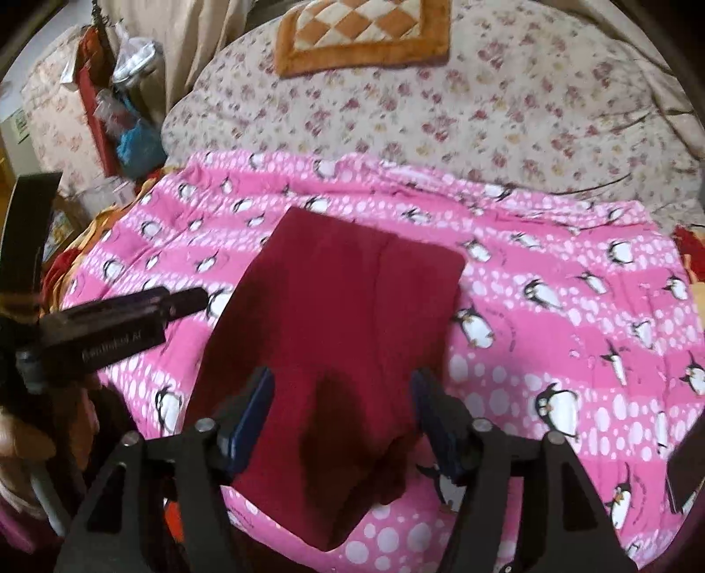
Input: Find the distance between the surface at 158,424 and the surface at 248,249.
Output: Approximately 28.1 centimetres
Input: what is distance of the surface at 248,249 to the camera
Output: Approximately 39.5 centimetres
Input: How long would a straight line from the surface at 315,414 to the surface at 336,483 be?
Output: Approximately 4.5 centimetres
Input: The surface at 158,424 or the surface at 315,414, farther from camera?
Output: The surface at 158,424
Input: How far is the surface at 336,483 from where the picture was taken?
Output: Approximately 13.1 centimetres
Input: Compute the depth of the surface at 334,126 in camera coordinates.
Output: Approximately 46.9 centimetres
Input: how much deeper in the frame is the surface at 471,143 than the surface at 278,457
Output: Approximately 23.7 centimetres
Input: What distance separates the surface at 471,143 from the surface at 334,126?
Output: Approximately 27.1 centimetres
